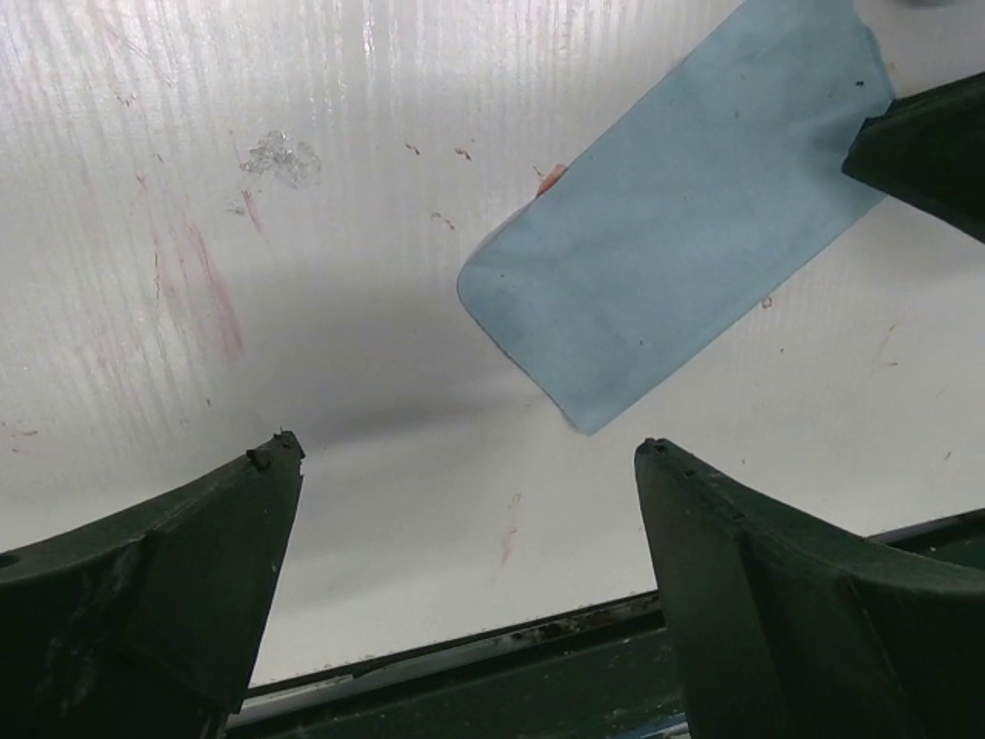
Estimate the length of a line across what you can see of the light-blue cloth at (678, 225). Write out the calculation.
Physical size ≈ 14.2 cm
Edges: (525, 369), (875, 42)
Size in pixels = √((875 - 525)² + (369 - 42)²) = 479 px
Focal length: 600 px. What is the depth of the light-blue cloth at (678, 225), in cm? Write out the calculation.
Depth = focal length · physical size / size in pixels = 600 · 14.2 / 479 = 17.8 cm
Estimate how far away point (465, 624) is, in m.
0.220
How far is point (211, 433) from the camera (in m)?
0.167
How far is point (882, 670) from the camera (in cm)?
5.8
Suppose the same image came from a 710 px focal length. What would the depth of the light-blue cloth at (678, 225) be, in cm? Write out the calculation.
Depth = focal length · physical size / size in pixels = 710 · 14.2 / 479 = 21.0 cm
